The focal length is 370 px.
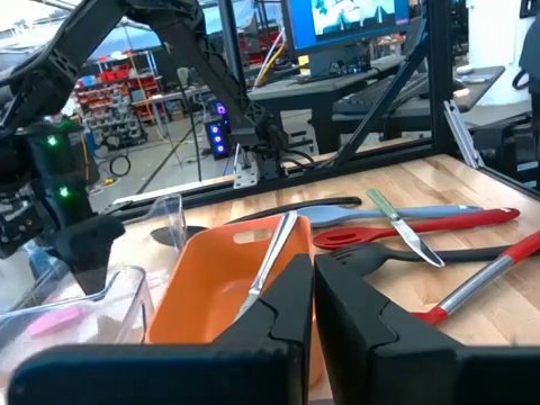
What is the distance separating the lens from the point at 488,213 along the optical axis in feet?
1.449

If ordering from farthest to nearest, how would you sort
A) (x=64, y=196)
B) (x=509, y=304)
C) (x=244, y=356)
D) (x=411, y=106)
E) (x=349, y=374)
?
(x=411, y=106)
(x=64, y=196)
(x=509, y=304)
(x=349, y=374)
(x=244, y=356)

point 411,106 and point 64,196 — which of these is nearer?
point 64,196

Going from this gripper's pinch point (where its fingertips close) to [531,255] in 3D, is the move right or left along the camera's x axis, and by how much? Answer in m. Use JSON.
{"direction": "right", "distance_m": 0.257}

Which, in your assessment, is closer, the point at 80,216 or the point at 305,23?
the point at 80,216

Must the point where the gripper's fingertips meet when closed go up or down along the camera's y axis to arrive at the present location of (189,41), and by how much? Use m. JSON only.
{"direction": "up", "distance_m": 0.269}

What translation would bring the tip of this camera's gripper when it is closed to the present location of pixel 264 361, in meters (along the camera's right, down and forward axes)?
(-0.013, -0.005, -0.074)

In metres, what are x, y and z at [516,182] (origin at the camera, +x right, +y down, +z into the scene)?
(0.359, -0.029, 0.517)

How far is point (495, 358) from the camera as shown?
0.113ft

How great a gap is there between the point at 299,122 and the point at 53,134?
0.792 metres

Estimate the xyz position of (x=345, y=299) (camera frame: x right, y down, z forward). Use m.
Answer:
(0.016, 0.020, 0.075)

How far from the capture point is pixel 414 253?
1.323 ft

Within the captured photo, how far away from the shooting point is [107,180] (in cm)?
327.4

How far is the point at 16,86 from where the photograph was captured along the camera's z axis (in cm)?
38.5

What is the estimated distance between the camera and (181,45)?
568 millimetres

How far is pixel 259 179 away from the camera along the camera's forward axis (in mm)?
718

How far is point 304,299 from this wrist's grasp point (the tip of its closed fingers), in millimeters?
34

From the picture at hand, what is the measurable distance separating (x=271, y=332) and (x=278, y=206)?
562 mm

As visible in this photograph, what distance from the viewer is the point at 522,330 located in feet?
0.958

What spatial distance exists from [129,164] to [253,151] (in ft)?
10.139

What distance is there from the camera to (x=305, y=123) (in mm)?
1089

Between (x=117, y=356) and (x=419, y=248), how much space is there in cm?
41.3

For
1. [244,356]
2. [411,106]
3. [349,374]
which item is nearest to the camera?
[244,356]

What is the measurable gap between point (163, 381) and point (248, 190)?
660mm

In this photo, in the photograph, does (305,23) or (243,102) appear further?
(305,23)

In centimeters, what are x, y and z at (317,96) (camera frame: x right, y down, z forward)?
(13.6, -30.1, 103.1)

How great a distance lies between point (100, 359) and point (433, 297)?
0.368 m
